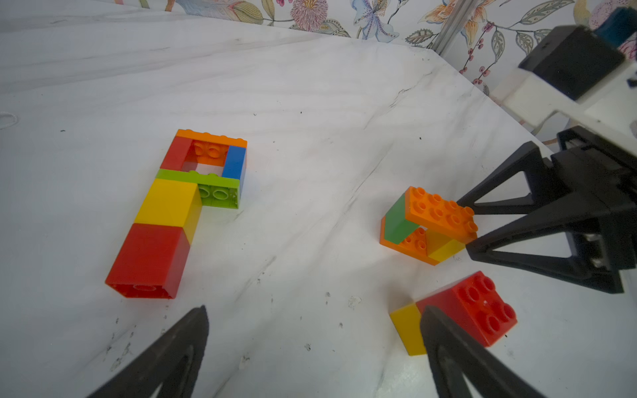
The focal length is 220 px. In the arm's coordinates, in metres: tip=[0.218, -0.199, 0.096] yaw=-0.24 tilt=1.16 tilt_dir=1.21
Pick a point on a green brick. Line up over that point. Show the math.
Green brick: pixel (399, 228)
Going straight down, the gripper lands at: (283, 347)
Error right in the picture ≈ 0.093 m
Error up in the picture ≈ 0.084 m
Picture right, in the arm's axes = (cos(yaw), sin(yaw)) = (cos(-0.24), sin(-0.24)) = (0.971, -0.238)
Picture up, in the arm's axes = (-sin(yaw), cos(yaw)) = (0.238, 0.971)
Move = error right × picture right + error up × picture up = 0.093 × (0.971, -0.238) + 0.084 × (0.238, 0.971) = (0.110, 0.059) m
New position = tip + move = (0.218, -0.199) + (0.110, 0.059) = (0.328, -0.140) m
Length of the move = √(0.110² + 0.059²) = 0.125 m
Already lined up (within 0.02 m)? 0.125 ≥ 0.02, so no
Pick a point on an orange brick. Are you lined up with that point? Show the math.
Orange brick: pixel (434, 213)
Going straight down, the gripper lands at: (283, 347)
Error right in the picture ≈ 0.110 m
Error up in the picture ≈ 0.085 m
Picture right, in the arm's axes = (cos(yaw), sin(yaw)) = (cos(-0.24), sin(-0.24)) = (0.971, -0.238)
Picture up, in the arm's axes = (-sin(yaw), cos(yaw)) = (0.238, 0.971)
Move = error right × picture right + error up × picture up = 0.110 × (0.971, -0.238) + 0.085 × (0.238, 0.971) = (0.127, 0.056) m
New position = tip + move = (0.218, -0.199) + (0.127, 0.056) = (0.345, -0.143) m
Length of the move = √(0.127² + 0.056²) = 0.139 m
Lined up (within 0.02 m)? 0.139 ≥ 0.02, so no
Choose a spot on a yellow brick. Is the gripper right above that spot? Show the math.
Yellow brick: pixel (171, 206)
Going straight down, the gripper lands at: (283, 347)
Error right in the picture ≈ -0.095 m
Error up in the picture ≈ 0.077 m
Picture right, in the arm's axes = (cos(yaw), sin(yaw)) = (cos(-0.24), sin(-0.24)) = (0.971, -0.238)
Picture up, in the arm's axes = (-sin(yaw), cos(yaw)) = (0.238, 0.971)
Move = error right × picture right + error up × picture up = -0.095 × (0.971, -0.238) + 0.077 × (0.238, 0.971) = (-0.074, 0.097) m
New position = tip + move = (0.218, -0.199) + (-0.074, 0.097) = (0.144, -0.102) m
Length of the move = √((-0.074)² + 0.097²) = 0.122 m
Lined up (within 0.02 m)? 0.122 ≥ 0.02, so no
